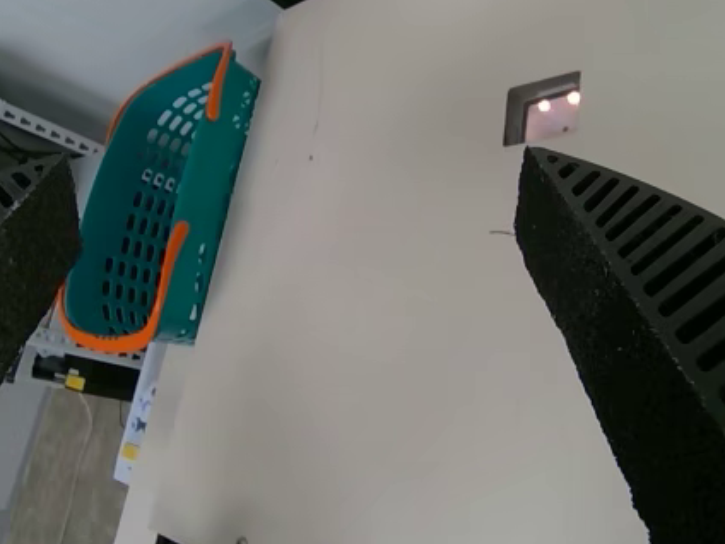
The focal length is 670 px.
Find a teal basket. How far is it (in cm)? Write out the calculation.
Position in the image: (135, 289)
Opposite edges: (116, 353), (202, 54)
Apparent size = sqrt((202 - 116)**2 + (353 - 54)**2) = 311 px
Physical size ~ 38.6 cm
Distance from the camera = focal length * physical size / apparent size = 670 * 38.6 / 311 = 83.2 cm
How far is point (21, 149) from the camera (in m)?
1.343
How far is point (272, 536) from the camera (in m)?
0.540
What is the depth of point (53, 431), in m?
2.617
